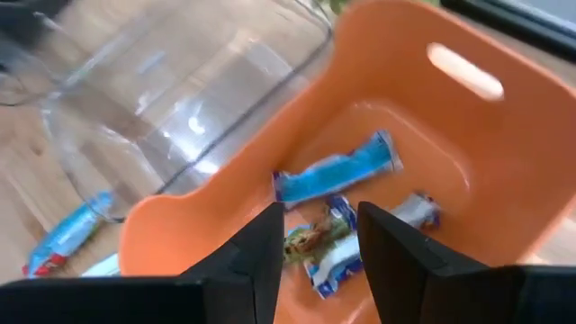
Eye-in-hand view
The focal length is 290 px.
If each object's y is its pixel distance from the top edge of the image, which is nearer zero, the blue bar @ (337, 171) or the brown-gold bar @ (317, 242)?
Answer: the blue bar
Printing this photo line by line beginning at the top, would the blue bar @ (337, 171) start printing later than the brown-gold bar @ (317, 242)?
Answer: no
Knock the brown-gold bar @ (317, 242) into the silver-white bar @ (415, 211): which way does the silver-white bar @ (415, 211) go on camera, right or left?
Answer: right
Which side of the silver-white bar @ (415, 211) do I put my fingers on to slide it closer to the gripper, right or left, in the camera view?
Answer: right
